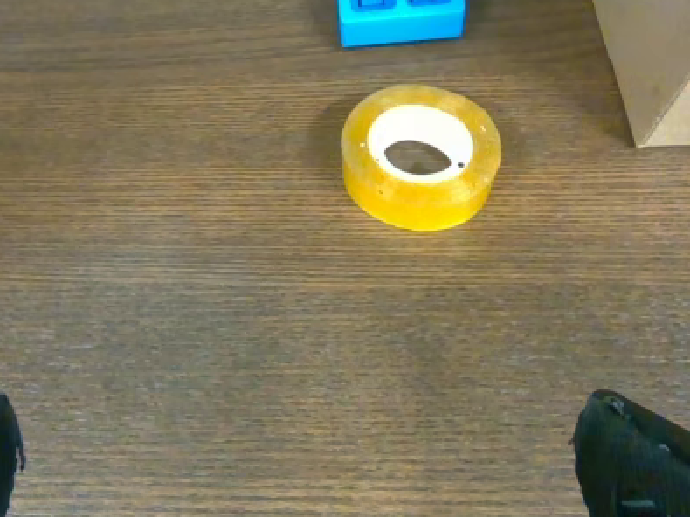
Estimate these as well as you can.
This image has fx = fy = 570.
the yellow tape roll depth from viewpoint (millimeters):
212
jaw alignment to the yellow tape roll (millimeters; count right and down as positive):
[46, -14]
